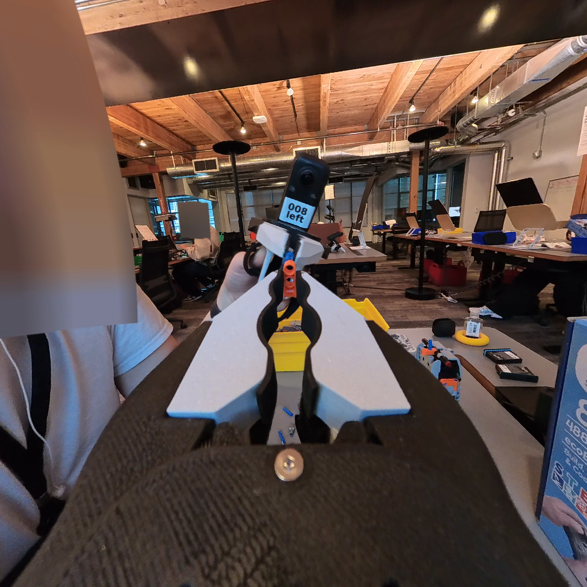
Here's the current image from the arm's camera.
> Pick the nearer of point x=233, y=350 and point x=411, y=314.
point x=233, y=350
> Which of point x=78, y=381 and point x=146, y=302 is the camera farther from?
point x=146, y=302
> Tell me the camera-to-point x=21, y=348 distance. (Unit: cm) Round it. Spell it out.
twenty-six centimetres
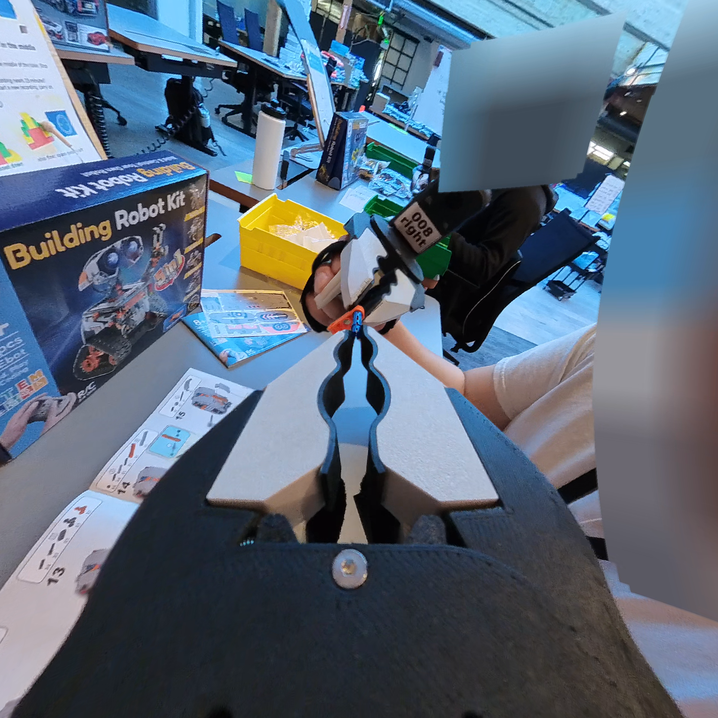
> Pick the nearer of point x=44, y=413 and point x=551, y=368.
point x=44, y=413
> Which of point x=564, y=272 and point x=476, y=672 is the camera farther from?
point x=564, y=272
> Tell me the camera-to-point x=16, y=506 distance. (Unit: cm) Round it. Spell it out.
twenty-eight centimetres
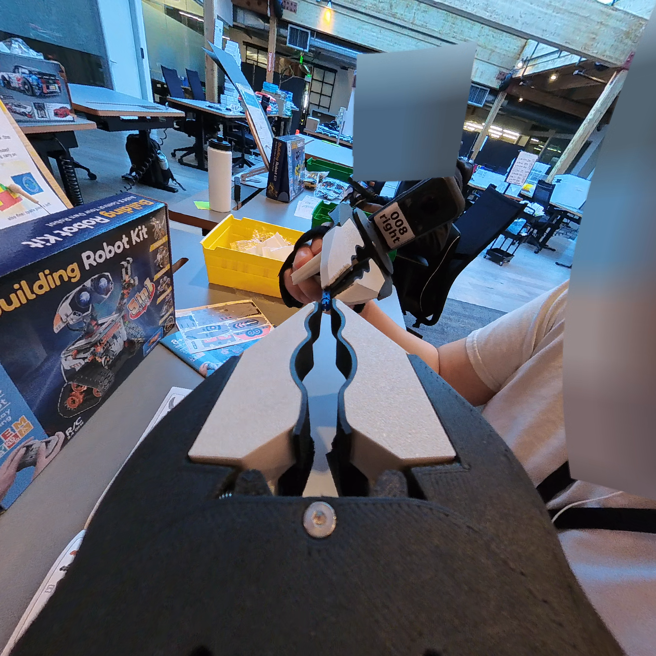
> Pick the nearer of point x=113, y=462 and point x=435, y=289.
point x=113, y=462
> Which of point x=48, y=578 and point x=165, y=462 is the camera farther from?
point x=48, y=578
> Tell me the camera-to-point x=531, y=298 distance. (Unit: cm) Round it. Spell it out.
three hundred five centimetres
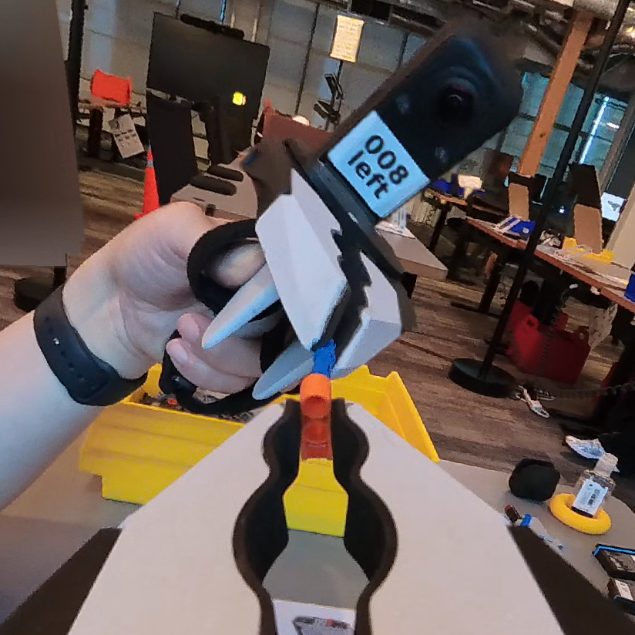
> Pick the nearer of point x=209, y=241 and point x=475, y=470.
point x=209, y=241
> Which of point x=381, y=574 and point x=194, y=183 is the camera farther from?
point x=194, y=183
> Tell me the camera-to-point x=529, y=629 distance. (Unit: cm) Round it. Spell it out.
seven centimetres
